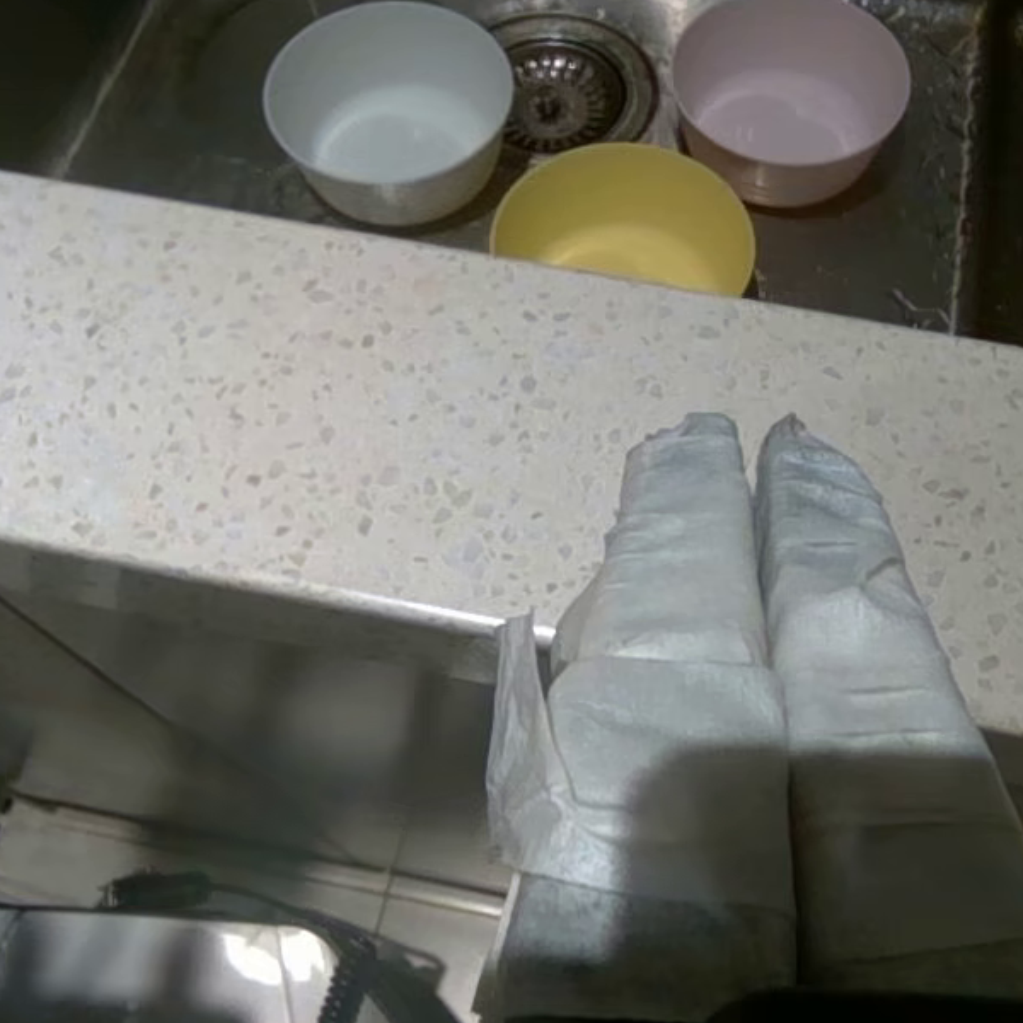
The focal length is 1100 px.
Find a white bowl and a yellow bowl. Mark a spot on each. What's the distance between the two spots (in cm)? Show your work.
White bowl: pixel (386, 91), depth: about 57.8 cm
Yellow bowl: pixel (621, 210), depth: about 53.5 cm
Offset across the image: about 14.6 cm
Depth offset = 57.8 - 53.5 = 4.3 cm
Distance = sqrt(offset across the image^2 + depth offset^2) = sqrt(14.6^2 + 4.3^2) = 15.2 cm
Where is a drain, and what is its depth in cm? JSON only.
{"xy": [583, 99], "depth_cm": 59.5}
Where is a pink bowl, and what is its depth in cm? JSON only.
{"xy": [788, 65], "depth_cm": 58.7}
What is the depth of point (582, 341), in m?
0.267
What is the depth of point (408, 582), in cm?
23.9
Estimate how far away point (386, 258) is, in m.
0.277
